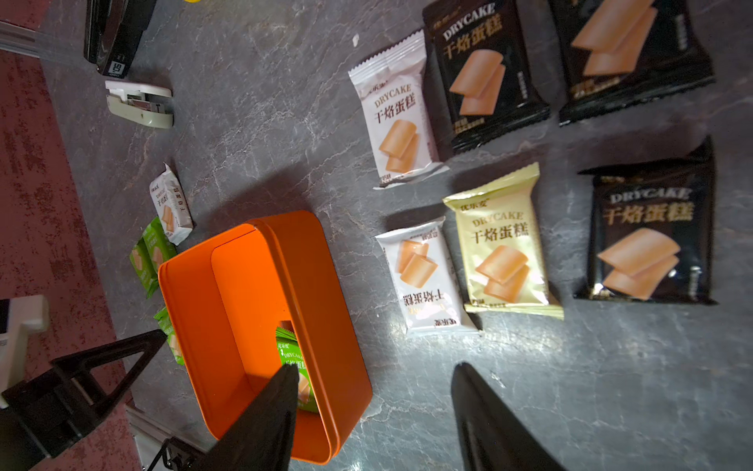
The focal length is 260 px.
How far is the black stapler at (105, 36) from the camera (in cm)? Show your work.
Physical span: about 6.8 cm
Endpoints: (85, 35), (140, 39)
Span in pixels = sqrt((140 - 85)^2 + (39 - 35)^2) = 55 px
Depth = focal length * physical span / span in pixels = 260 * 6.8 / 55 = 32.1 cm
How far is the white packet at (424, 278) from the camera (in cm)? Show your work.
Physical span: about 7.4 cm
Endpoints: (410, 228), (441, 333)
Span in pixels = sqrt((441 - 410)^2 + (333 - 228)^2) = 109 px
Depth = focal length * physical span / span in pixels = 260 * 7.4 / 109 = 17.7 cm
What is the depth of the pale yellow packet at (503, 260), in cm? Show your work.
Physical span: about 7.5 cm
Endpoints: (490, 182), (512, 311)
Span in pixels = sqrt((512 - 490)^2 + (311 - 182)^2) = 131 px
Depth = focal length * physical span / span in pixels = 260 * 7.5 / 131 = 14.9 cm
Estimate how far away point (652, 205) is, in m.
0.123
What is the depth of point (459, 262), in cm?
18.8
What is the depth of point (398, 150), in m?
0.179
